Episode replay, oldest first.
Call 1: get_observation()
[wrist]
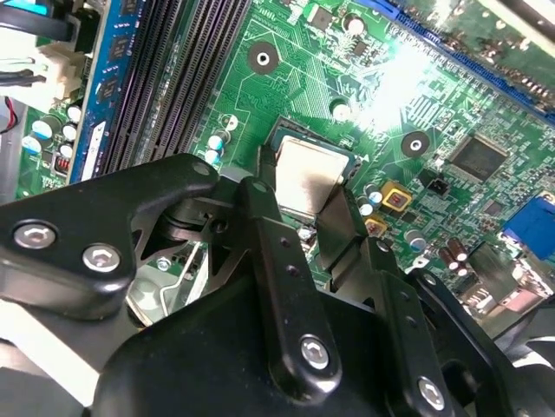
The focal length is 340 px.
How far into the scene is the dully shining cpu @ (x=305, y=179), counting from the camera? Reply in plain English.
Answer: The depth of the dully shining cpu @ (x=305, y=179) is 15.5 centimetres.
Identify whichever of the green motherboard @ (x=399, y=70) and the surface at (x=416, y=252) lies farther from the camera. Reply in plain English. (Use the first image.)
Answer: Between the green motherboard @ (x=399, y=70) and the surface at (x=416, y=252), the object deeper in the scene is the surface at (x=416, y=252).
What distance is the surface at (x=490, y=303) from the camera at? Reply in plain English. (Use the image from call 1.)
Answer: The estimated depth of the surface at (x=490, y=303) from the camera is 18.9 centimetres.
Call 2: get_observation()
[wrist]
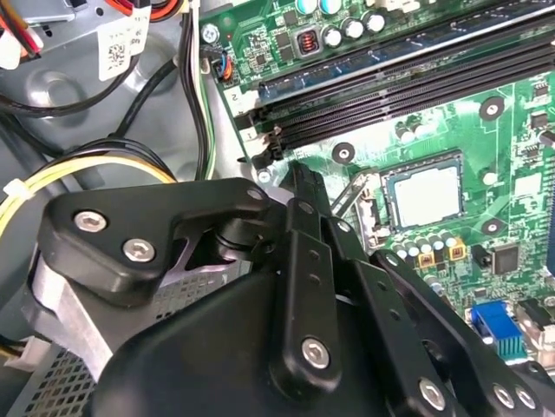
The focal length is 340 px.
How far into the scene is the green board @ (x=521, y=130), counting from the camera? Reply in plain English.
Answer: By my estimate, the green board @ (x=521, y=130) is 17.5 centimetres from the camera.
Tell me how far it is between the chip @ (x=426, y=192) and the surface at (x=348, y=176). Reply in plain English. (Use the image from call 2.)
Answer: The straight-line distance between the chip @ (x=426, y=192) and the surface at (x=348, y=176) is 4.3 centimetres.
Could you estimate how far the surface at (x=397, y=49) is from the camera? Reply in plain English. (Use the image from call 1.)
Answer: The range from the camera to the surface at (x=397, y=49) is 13.2 centimetres.
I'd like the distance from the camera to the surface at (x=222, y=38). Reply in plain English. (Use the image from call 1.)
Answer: The estimated depth of the surface at (x=222, y=38) from the camera is 12.9 centimetres.
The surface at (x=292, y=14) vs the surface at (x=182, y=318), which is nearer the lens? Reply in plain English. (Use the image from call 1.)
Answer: Looking at the surface at (x=292, y=14) and the surface at (x=182, y=318), the camera sits closer to the surface at (x=182, y=318).
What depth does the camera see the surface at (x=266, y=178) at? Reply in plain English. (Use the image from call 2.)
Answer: Seen from the camera, the surface at (x=266, y=178) lies at a depth of 18.7 centimetres.
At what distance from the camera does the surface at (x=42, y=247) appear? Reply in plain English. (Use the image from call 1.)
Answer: Looking through the camera, the surface at (x=42, y=247) is about 6.1 centimetres away.
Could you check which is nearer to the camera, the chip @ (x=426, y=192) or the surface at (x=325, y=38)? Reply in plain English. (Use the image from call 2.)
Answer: Of the chip @ (x=426, y=192) and the surface at (x=325, y=38), nearest the camera position is the surface at (x=325, y=38).
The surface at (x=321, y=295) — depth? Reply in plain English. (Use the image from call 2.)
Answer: The distance between the lens and the surface at (x=321, y=295) is 7.9 centimetres.
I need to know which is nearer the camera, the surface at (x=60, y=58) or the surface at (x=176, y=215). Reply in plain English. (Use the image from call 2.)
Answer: Checking the surface at (x=60, y=58) against the surface at (x=176, y=215), the one with less depth is the surface at (x=176, y=215).
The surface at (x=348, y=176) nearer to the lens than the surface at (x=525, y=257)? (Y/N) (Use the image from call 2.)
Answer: Y
